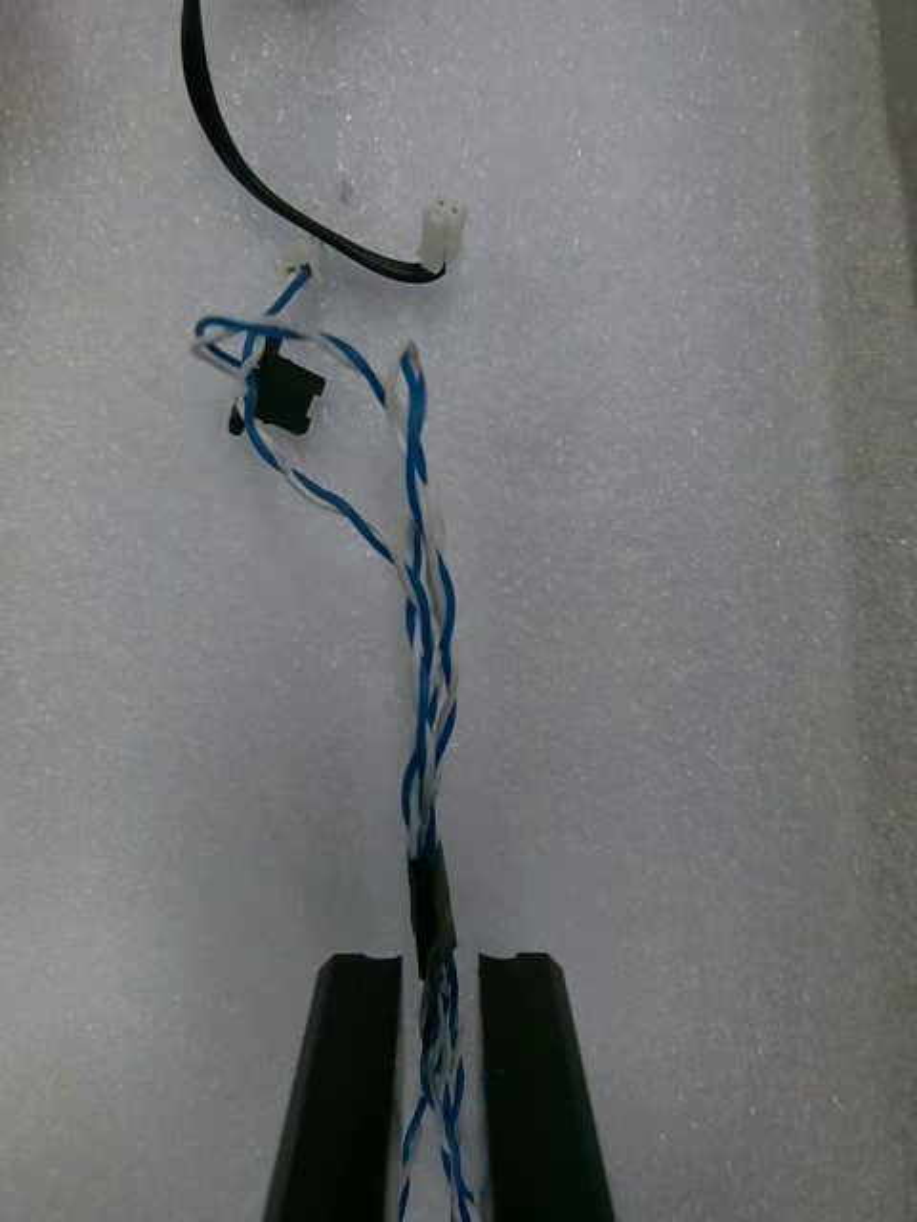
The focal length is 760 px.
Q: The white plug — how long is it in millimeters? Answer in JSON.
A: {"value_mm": 10}
